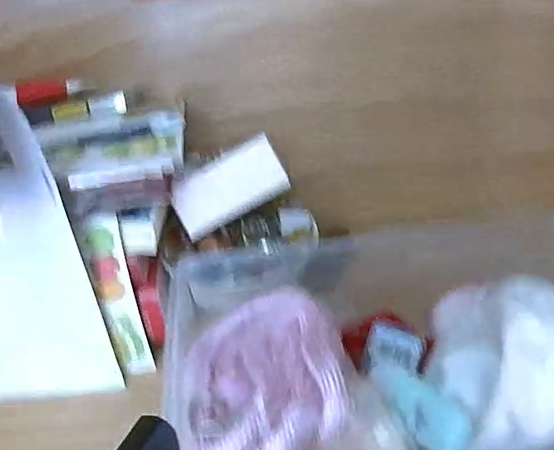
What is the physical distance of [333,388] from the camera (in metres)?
0.18

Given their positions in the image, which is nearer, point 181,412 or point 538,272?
point 181,412

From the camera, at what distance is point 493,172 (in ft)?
1.34

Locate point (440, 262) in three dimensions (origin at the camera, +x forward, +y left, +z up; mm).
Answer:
(307, -102, -23)

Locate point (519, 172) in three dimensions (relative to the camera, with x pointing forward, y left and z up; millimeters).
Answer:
(411, -211, 51)

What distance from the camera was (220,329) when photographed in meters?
0.26

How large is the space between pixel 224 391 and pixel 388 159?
9.93 inches

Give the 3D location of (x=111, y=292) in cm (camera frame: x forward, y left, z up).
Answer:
(29.0, 9.9, -3.8)

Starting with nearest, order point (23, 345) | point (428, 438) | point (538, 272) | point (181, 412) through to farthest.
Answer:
1. point (428, 438)
2. point (181, 412)
3. point (23, 345)
4. point (538, 272)

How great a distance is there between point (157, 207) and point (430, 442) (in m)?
0.20

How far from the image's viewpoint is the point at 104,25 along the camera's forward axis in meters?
0.32

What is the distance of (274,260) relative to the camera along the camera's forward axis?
298 millimetres

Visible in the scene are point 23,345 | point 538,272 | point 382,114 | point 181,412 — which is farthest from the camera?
point 382,114

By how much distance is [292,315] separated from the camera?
243mm

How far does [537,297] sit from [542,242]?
0.14m

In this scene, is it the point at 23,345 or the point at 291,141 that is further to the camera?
the point at 291,141

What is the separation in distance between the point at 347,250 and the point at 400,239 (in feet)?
0.11

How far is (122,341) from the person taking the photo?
0.30 m

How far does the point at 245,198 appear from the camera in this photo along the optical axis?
1.034ft

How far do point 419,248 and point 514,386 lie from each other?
0.14m

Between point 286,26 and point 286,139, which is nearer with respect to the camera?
point 286,26

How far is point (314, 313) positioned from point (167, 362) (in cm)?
7.3

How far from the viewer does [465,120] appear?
0.38 metres
